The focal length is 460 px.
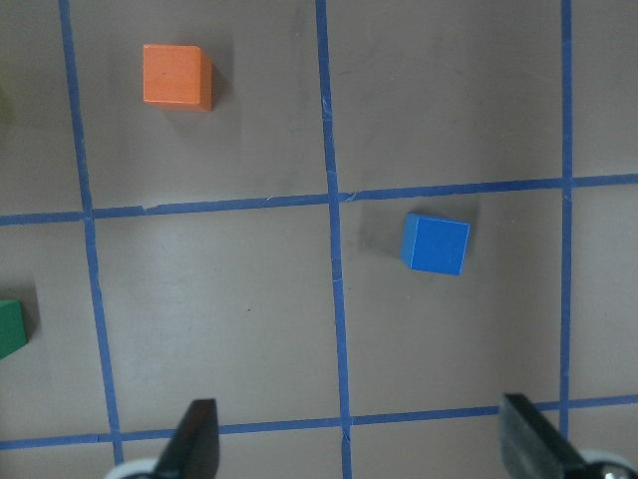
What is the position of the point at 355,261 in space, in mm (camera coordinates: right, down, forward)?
(35, 23, 471)

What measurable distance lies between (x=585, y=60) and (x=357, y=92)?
0.22 m

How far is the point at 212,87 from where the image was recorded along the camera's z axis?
17.54 inches

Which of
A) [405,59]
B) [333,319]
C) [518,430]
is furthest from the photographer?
[333,319]

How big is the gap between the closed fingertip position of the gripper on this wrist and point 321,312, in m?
0.32

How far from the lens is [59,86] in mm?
443

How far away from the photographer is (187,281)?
47.1 cm

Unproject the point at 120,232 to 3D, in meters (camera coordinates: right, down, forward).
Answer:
(-0.200, -0.008, 0.462)

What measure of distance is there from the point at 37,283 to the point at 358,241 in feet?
1.07

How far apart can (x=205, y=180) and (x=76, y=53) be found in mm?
169

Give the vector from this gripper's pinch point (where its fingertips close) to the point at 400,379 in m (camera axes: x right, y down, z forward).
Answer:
(0.072, 0.090, 0.329)

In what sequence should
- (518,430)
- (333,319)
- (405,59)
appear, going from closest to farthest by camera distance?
(518,430) → (405,59) → (333,319)

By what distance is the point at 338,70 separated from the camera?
446mm

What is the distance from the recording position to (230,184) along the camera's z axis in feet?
1.50

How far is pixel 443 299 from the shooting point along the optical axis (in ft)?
1.57

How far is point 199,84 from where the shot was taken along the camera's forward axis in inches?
15.72

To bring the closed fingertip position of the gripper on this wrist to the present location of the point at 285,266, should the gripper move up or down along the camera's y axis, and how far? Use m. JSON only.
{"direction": "up", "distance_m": 0.030}

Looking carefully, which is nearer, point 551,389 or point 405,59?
point 405,59

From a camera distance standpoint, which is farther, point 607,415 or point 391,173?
point 607,415

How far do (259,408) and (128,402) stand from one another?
13.8cm

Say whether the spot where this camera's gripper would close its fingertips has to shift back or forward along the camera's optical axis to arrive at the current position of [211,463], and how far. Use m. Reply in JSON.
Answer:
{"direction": "back", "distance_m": 0.023}

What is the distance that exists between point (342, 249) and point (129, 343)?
240 millimetres

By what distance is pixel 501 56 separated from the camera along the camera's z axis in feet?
1.47

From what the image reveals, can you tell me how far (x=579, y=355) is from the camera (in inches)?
19.29

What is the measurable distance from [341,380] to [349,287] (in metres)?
0.10

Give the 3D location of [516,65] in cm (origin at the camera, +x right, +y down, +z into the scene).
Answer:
(18.9, -16.9, 44.8)
